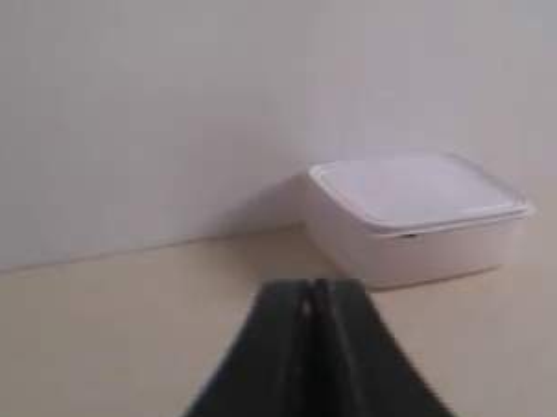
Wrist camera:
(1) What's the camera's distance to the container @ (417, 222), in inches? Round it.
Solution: Around 30in
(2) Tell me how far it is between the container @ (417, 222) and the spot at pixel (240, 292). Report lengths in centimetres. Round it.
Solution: Around 16cm
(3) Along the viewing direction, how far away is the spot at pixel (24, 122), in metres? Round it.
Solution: Around 0.68m
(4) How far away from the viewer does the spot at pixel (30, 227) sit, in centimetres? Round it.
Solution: Around 73cm
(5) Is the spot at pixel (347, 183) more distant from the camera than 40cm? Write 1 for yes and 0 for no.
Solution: 1
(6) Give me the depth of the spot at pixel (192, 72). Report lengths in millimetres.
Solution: Around 724mm
